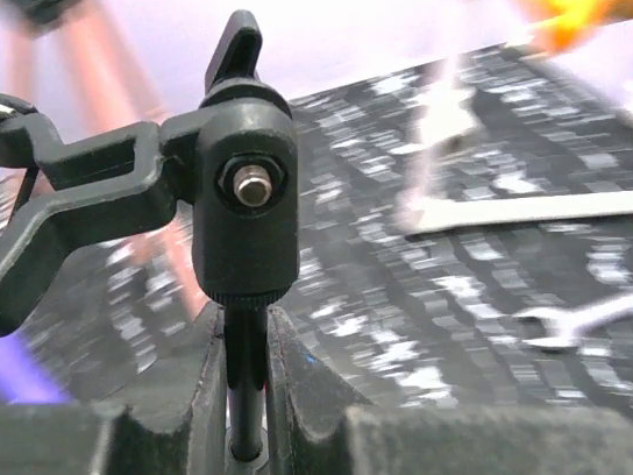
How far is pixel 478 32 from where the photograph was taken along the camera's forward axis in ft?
2.833

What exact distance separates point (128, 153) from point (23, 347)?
17.29 inches

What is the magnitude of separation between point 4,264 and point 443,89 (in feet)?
1.365

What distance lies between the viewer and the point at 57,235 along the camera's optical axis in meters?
0.102

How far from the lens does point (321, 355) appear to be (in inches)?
18.57

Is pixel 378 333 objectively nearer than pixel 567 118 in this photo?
Yes

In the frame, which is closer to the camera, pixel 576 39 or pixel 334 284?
pixel 576 39

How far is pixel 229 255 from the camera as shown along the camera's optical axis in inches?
3.88

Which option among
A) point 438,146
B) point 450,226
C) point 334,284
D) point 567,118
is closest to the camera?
point 438,146

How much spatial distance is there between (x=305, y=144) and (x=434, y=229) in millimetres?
216

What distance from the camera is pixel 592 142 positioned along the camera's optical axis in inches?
28.14

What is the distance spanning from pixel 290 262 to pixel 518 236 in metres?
0.536

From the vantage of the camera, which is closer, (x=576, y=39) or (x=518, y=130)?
(x=576, y=39)

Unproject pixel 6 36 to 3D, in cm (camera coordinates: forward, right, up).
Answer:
(54.0, -35.4, 23.1)

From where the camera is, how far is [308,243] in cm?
56.6

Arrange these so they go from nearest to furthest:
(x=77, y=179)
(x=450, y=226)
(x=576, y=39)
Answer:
(x=77, y=179), (x=576, y=39), (x=450, y=226)

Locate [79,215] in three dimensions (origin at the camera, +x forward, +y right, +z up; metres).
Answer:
(0.100, -0.050, 0.005)

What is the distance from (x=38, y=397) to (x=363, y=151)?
0.482 metres

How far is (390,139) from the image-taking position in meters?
0.705

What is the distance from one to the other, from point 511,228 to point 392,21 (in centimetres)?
37.2

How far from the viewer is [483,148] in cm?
69.8

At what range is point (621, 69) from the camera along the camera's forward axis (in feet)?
2.556

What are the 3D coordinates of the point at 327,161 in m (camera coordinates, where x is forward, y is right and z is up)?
(0.665, 0.012, 0.099)
